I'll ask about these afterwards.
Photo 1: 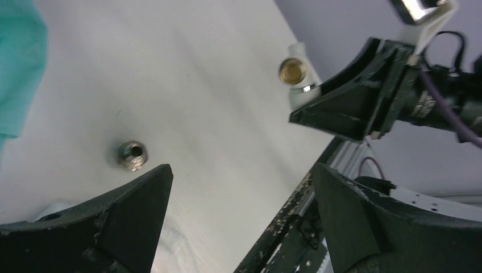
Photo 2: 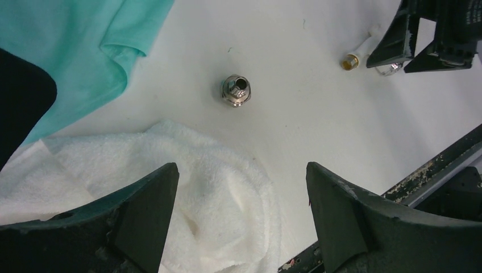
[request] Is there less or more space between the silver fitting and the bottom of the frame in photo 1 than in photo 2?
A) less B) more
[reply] A
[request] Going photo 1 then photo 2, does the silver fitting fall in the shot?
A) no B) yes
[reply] A
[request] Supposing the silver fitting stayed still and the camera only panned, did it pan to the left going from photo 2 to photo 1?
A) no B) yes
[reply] A
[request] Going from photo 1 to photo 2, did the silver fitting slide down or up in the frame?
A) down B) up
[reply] B
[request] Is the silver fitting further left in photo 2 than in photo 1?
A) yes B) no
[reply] B
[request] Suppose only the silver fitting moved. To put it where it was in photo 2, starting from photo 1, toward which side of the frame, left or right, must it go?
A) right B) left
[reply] A
